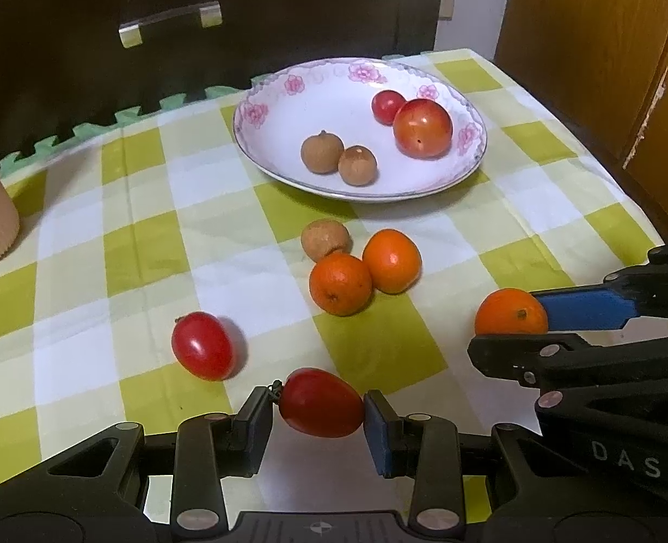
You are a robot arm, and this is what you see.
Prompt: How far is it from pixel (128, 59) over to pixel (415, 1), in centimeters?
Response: Just about 29.4 cm.

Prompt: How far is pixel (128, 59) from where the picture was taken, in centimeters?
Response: It's 31.0 cm away.

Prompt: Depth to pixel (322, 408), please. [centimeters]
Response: The camera is 13.9 cm from pixel (322, 408).

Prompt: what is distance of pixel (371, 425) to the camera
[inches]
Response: 5.0 in or so.

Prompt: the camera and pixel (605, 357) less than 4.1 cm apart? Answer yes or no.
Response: No

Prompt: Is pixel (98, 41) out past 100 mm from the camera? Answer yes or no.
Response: Yes

